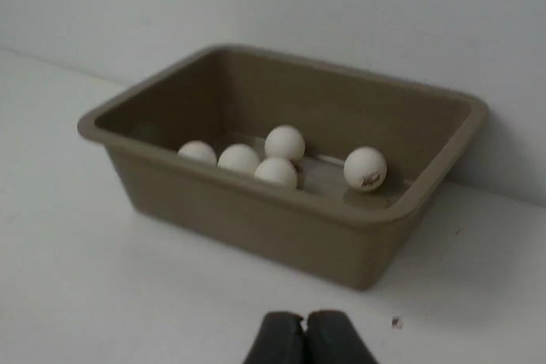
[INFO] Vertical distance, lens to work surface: 0.379 metres
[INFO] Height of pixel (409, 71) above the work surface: 0.102 metres
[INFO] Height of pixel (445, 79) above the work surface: 0.101 metres
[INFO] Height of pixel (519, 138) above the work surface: 0.059 metres
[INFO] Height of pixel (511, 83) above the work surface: 0.111 metres
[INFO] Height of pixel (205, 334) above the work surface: 0.000 metres
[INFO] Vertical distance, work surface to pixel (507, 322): 0.000 metres
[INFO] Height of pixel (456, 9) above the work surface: 0.170 metres
